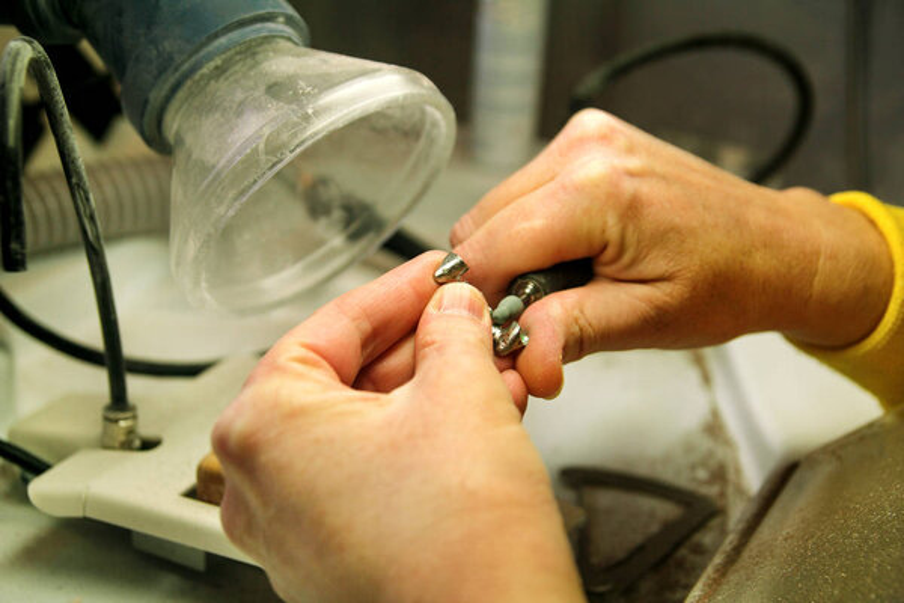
Camera-to-wooden block located at <210, 480> range? Roughly is fine. Answer in a sentence.
Measured from the camera, the wooden block located at <210, 480> is 19 inches away.
Camera-to-spot at <490, 484> range? Roughly is fine. Answer in a sentence.
Measured from the camera, the spot at <490, 484> is 15 inches away.
Camera-to-spot at <662, 279> range? Roughly is fine. Answer in a sentence.
Measured from the camera, the spot at <662, 279> is 20 inches away.
Camera-to-spot at <280, 115> range? Roughly is fine. Answer in a sentence.
Measured from the camera, the spot at <280, 115> is 18 inches away.
Camera-to-spot at <255, 480> range? Roughly is fine. Answer in a sentence.
Measured from the camera, the spot at <255, 480> is 16 inches away.
In the actual world, the spot at <255, 480> is how far from the wooden block located at <210, 480>? Roughly is fine. Answer in a sentence.
The direct distance between the spot at <255, 480> and the wooden block located at <210, 480> works out to 4 inches.
So how far is the spot at <280, 115> from the spot at <662, 279>? Roughly is fine. Reply in plain English.
Straight-line distance, the spot at <280, 115> to the spot at <662, 279>: 7 inches.
